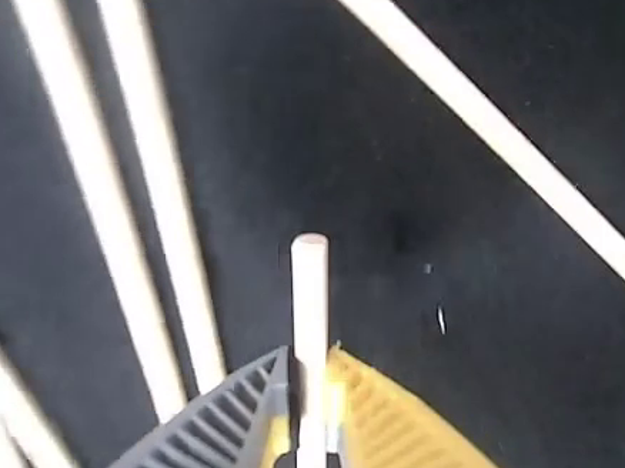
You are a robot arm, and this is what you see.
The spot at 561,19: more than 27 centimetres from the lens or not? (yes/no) No
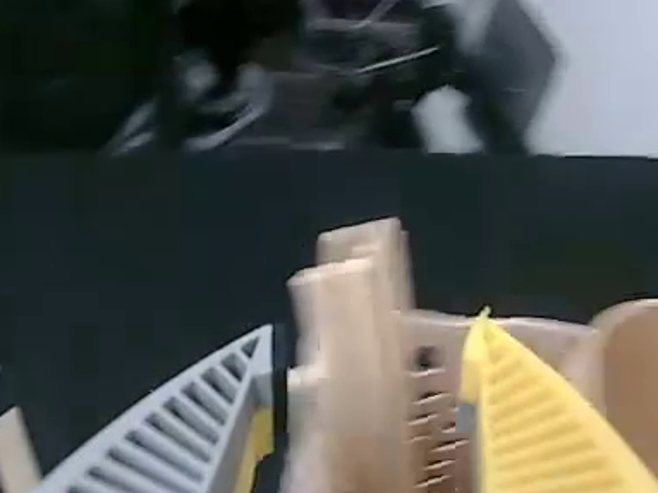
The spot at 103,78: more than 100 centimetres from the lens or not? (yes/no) No
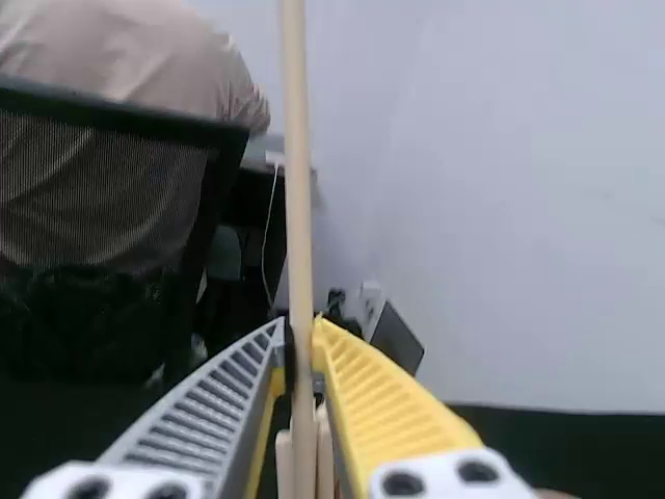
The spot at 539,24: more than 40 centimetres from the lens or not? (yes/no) Yes
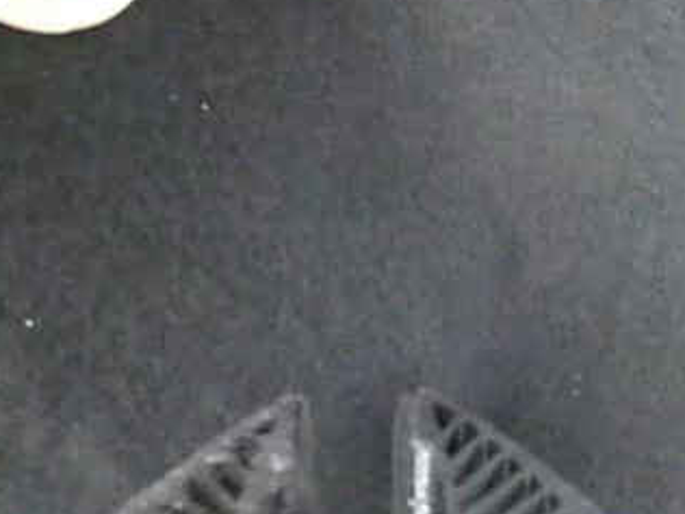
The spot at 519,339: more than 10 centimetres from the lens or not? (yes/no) Yes
